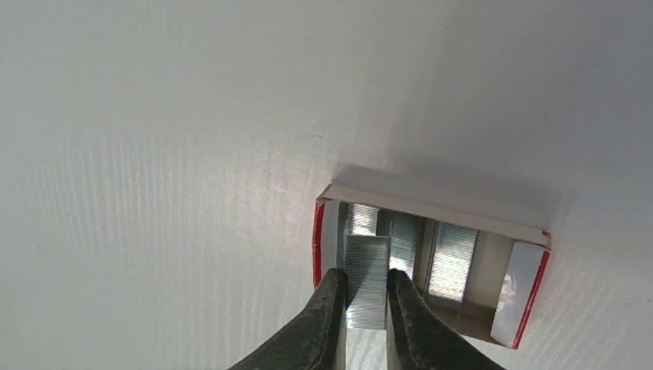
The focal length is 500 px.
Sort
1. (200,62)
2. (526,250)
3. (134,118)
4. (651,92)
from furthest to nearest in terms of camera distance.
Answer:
(134,118) → (200,62) → (526,250) → (651,92)

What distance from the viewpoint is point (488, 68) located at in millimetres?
125

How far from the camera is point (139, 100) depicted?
0.574 feet

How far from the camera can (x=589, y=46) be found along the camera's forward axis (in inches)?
4.49

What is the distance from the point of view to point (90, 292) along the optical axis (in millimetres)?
234

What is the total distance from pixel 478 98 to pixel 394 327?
6.5 cm

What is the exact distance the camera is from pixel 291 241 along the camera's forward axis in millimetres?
174

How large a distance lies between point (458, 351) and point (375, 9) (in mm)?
89

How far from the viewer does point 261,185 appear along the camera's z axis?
0.556ft

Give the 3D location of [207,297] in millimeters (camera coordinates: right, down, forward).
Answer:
(-47, 45, 204)

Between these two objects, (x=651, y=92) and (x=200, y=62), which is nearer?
(x=651, y=92)

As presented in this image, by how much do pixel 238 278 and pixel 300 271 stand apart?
2.8cm

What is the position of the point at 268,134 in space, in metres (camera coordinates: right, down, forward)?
(-0.018, -0.015, 0.160)

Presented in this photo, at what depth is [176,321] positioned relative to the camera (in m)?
0.22

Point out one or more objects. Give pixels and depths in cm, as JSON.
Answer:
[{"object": "open red-and-white box tray", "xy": [436, 214], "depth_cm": 14.4}, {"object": "white table", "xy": [108, 117], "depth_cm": 18.4}, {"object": "staple strip", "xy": [367, 270], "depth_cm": 14.0}]

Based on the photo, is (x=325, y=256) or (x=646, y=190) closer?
(x=646, y=190)

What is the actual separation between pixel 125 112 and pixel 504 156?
0.413 feet

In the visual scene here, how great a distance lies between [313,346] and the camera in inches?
3.42
